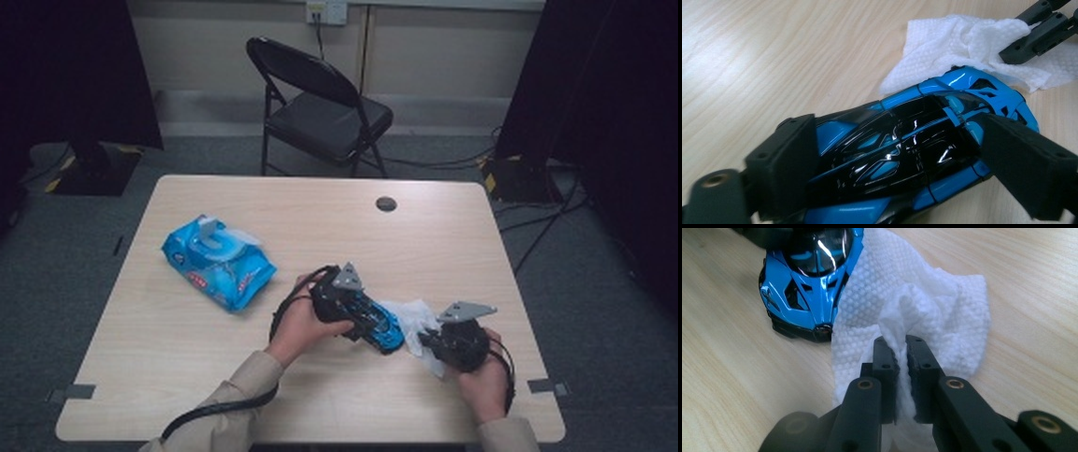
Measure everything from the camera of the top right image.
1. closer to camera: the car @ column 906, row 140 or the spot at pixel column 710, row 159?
the car @ column 906, row 140
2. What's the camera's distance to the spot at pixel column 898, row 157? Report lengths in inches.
approx. 3 in
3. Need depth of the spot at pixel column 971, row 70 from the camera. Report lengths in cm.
approx. 12 cm
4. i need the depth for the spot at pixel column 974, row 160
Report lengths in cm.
approx. 9 cm
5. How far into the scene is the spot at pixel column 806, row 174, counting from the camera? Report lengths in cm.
approx. 8 cm
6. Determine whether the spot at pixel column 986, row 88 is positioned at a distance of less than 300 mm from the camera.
yes
